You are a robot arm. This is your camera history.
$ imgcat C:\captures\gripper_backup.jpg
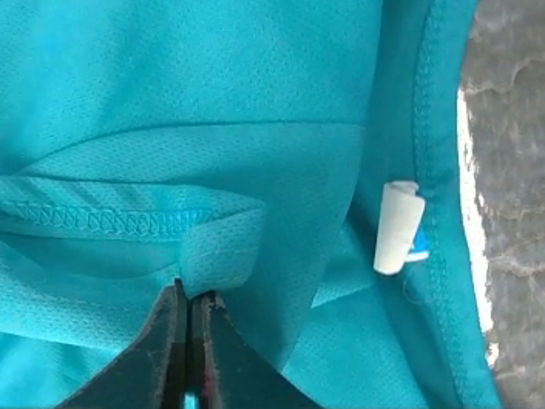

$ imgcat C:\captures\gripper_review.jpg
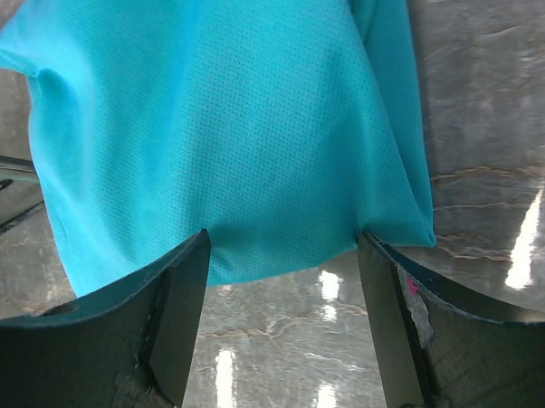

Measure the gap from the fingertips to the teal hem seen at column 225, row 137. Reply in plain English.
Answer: It's 4.9cm.
